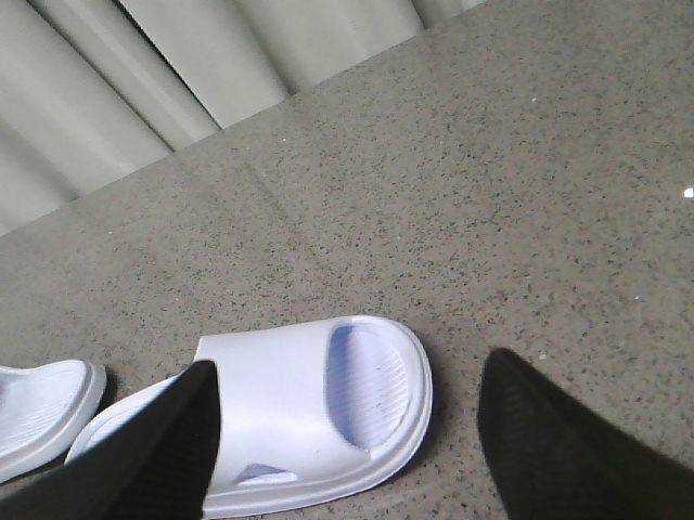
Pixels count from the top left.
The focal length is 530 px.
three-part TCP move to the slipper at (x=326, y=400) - Left 1.1 centimetres / down 8.8 centimetres / forward 11.6 centimetres.
